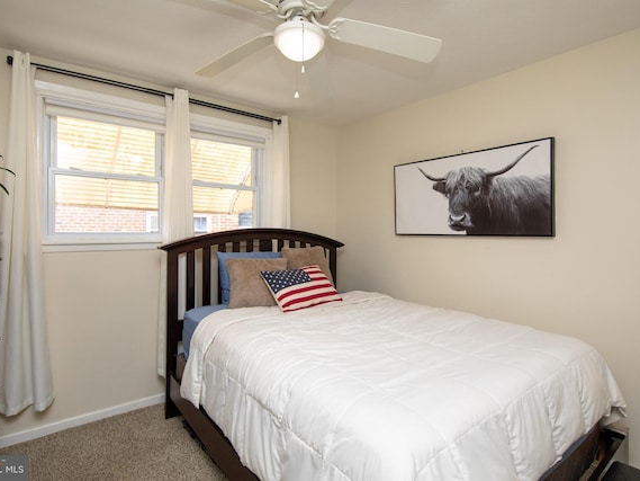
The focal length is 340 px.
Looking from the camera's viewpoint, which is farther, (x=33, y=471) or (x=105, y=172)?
(x=105, y=172)

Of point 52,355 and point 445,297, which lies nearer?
point 52,355

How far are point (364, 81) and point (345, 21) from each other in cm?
123

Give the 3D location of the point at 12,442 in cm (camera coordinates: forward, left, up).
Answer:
(208, 190, -125)

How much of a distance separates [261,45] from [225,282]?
1608 millimetres

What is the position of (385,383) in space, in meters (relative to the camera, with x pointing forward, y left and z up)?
(1.24, -0.23, -0.51)

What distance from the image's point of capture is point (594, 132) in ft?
6.83

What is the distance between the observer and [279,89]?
8.89 feet

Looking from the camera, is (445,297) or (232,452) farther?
(445,297)

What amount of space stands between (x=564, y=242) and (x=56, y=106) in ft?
11.2

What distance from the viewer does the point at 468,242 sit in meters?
2.68

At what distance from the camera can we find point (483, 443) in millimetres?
1063

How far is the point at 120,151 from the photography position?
8.32 ft

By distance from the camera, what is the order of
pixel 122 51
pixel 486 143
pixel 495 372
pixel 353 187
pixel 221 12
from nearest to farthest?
pixel 495 372
pixel 221 12
pixel 122 51
pixel 486 143
pixel 353 187

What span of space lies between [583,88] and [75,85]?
10.6 ft

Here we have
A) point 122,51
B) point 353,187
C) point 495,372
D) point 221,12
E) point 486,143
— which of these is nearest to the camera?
point 495,372

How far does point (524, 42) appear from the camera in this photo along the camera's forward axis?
80.8 inches

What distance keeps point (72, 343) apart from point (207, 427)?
122 cm

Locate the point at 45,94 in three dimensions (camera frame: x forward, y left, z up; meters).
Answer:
(2.16, 1.76, 0.94)

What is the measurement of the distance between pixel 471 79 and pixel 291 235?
1.87 meters

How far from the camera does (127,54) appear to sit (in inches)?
85.4

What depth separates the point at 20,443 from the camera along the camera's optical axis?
2.09 m

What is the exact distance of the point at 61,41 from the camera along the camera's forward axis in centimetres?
200
